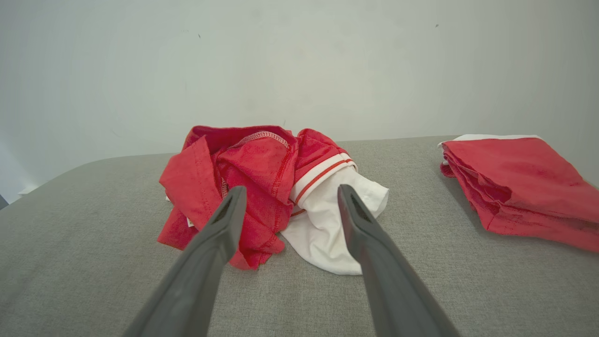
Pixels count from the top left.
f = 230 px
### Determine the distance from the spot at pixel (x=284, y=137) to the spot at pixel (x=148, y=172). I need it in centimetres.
33.6

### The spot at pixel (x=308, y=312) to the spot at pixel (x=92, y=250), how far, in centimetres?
27.5

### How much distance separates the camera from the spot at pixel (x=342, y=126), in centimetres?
63.1

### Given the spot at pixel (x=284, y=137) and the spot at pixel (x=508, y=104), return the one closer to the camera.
spot at pixel (x=284, y=137)

